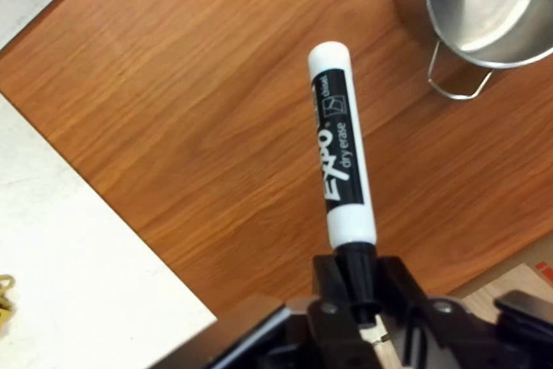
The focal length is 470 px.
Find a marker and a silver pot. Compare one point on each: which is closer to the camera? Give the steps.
Marker: pixel (351, 228), depth: about 16.7 cm
Silver pot: pixel (501, 33), depth: about 30.0 cm
Depths: 16.7 < 30.0
Closer: marker
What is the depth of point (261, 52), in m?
0.31
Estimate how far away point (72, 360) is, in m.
1.28
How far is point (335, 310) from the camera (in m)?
0.12
